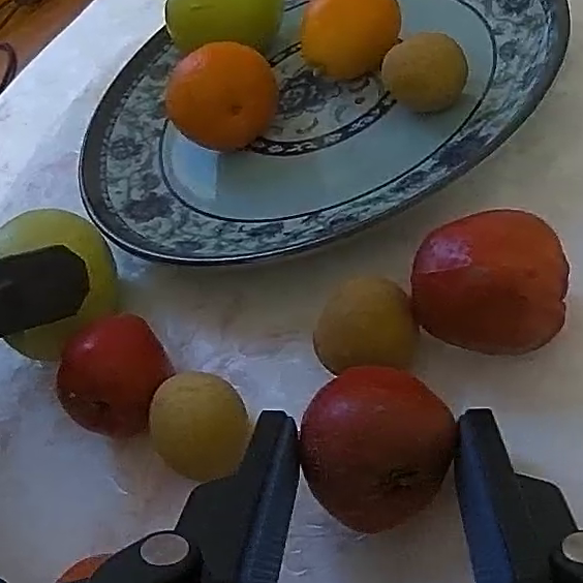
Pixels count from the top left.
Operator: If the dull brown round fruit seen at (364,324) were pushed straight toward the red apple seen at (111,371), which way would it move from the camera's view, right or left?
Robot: left
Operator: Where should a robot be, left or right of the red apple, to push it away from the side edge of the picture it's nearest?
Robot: left
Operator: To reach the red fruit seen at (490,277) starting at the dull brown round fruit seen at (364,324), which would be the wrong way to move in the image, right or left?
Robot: left
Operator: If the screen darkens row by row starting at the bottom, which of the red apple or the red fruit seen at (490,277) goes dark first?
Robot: the red apple
